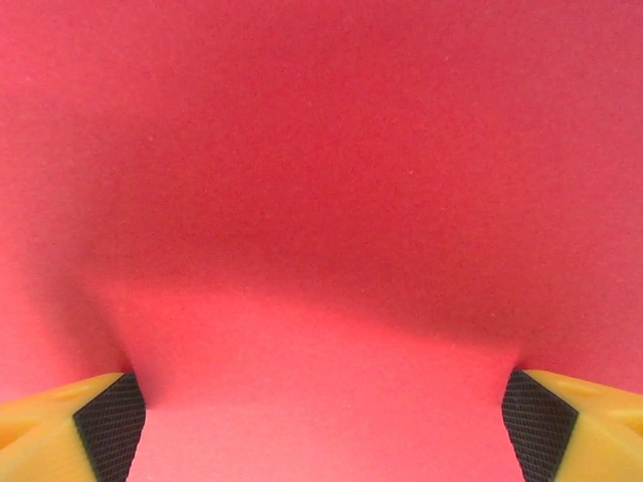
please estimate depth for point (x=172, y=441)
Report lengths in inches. 3.9 inches
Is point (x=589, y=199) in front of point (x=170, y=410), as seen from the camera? yes
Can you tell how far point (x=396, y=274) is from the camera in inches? 3.0 inches
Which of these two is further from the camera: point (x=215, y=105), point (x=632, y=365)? point (x=632, y=365)
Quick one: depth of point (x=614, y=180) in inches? 2.6 inches
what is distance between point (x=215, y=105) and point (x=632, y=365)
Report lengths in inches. 4.0 inches
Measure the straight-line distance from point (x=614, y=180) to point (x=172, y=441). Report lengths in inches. 4.4 inches
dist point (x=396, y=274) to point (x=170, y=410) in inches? 2.5 inches
